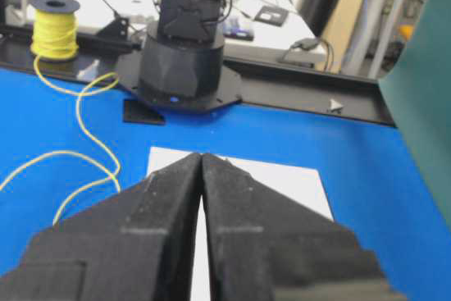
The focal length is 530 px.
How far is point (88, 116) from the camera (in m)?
0.733
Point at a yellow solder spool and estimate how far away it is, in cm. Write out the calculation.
Pixel: (55, 25)
Opposite edges: (33, 28), (76, 28)
Span in the image = 76 - 33 = 43 px
Actual span ≈ 6.9 cm
Distance from the camera = focal length × actual span / span in the image = 530 × 6.9 / 43 = 85.0 cm
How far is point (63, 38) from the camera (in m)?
0.866
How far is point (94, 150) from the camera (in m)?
0.666
